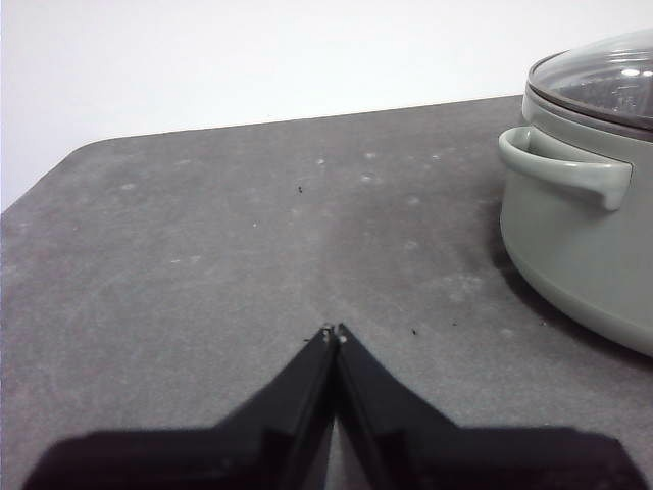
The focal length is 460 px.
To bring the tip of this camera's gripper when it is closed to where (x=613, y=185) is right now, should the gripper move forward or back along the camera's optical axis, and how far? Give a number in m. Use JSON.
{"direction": "forward", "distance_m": 0.089}

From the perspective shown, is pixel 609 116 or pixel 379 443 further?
pixel 609 116

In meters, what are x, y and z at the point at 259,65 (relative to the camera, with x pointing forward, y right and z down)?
(0.716, -0.114, -0.277)

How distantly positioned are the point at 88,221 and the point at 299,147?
0.28 m

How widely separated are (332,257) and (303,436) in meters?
0.31

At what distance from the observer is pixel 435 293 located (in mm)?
342

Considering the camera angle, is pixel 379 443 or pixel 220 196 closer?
pixel 379 443

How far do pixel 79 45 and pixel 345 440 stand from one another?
75.5 cm

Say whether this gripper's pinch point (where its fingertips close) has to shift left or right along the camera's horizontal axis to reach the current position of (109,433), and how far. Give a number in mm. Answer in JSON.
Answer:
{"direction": "left", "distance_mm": 27}

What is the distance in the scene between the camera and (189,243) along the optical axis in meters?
0.43

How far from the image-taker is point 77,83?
0.70 metres

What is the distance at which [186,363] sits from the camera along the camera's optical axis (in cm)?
30.0

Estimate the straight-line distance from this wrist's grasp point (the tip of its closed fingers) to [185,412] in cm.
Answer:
17.4

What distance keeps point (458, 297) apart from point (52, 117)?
686 mm

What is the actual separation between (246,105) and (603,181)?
0.62 metres

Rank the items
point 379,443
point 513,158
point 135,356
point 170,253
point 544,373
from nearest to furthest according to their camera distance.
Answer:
1. point 379,443
2. point 513,158
3. point 544,373
4. point 135,356
5. point 170,253

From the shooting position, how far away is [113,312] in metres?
0.35

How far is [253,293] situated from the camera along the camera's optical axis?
0.36m

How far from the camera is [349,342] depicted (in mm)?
116

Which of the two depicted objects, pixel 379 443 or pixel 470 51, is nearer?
pixel 379 443

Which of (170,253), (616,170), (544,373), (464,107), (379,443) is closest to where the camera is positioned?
(379,443)

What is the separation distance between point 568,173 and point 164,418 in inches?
9.89

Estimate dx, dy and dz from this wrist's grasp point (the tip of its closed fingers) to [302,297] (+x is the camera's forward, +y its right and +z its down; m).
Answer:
(0.218, -0.024, 0.013)

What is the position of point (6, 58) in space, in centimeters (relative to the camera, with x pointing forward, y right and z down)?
(66.7, -47.2, -27.0)

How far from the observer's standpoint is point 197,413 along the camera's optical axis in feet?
0.87

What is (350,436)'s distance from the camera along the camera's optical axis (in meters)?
0.10

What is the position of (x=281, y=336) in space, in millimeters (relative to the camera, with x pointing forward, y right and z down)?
(315, -36, 62)
